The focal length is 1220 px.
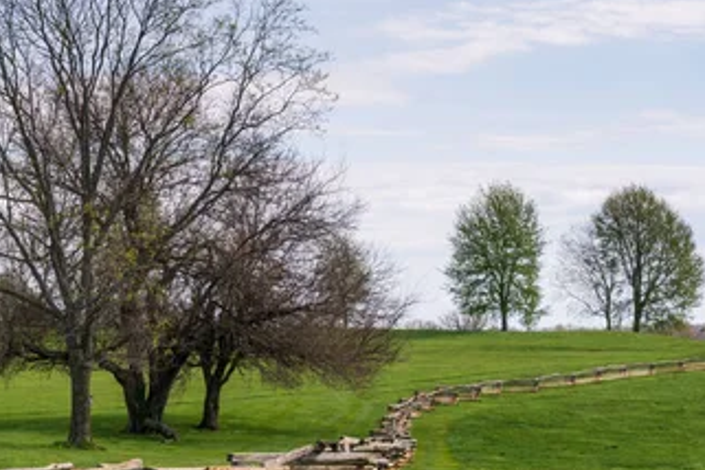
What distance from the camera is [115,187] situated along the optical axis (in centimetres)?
3549

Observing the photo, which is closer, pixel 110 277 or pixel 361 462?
pixel 361 462

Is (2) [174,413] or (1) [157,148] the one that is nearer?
(1) [157,148]

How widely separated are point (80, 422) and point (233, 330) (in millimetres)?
6075

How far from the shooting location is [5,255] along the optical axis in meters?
32.9

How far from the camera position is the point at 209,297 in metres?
37.4

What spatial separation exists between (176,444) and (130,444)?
1684 millimetres

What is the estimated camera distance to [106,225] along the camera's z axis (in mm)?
33659

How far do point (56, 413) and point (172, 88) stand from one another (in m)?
15.8

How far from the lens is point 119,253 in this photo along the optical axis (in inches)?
1330

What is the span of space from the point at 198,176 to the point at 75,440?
8.70 m

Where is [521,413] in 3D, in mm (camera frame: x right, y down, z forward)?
(6328, 6725, 46323)

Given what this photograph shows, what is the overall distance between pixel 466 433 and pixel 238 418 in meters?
9.57

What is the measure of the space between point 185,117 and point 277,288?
249 inches

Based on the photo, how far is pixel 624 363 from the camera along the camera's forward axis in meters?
68.6

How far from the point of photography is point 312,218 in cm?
3789

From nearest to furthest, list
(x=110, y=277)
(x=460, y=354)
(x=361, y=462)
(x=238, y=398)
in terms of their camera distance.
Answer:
(x=361, y=462), (x=110, y=277), (x=238, y=398), (x=460, y=354)

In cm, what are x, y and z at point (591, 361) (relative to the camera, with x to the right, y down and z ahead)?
(1366, 725, 7111)

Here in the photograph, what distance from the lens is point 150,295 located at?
3635cm

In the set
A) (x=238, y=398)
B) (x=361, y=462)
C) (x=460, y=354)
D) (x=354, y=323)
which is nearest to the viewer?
(x=361, y=462)

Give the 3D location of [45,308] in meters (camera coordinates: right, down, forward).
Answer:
(-8.69, 2.07, 34.07)

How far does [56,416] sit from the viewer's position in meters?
44.6
